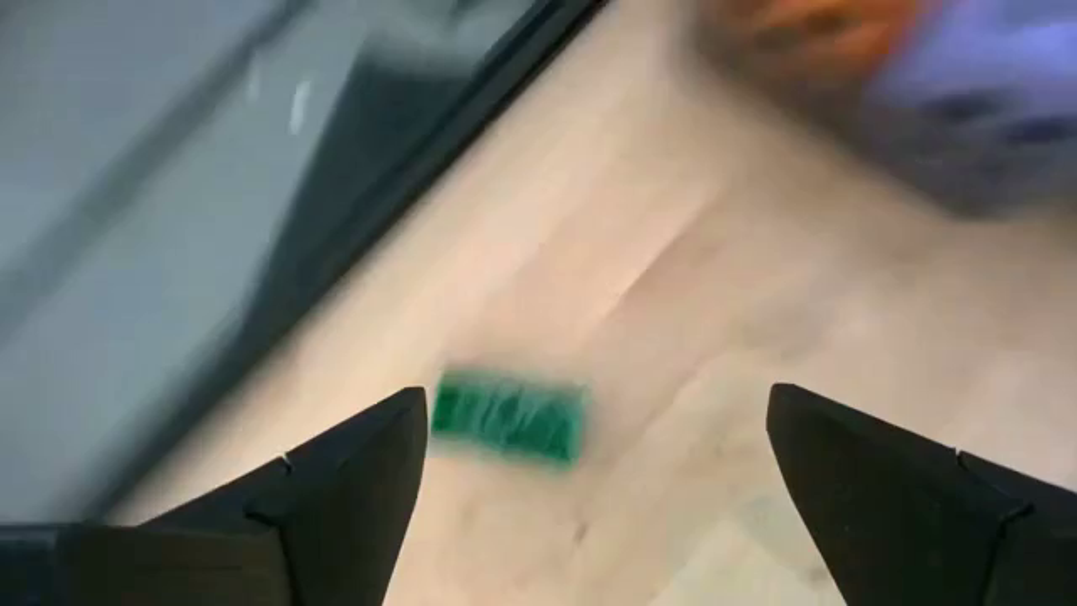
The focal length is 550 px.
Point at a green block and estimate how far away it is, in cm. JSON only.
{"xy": [498, 411], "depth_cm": 26.5}
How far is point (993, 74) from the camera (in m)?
0.185
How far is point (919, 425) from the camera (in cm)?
23.6
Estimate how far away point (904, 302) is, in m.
0.249
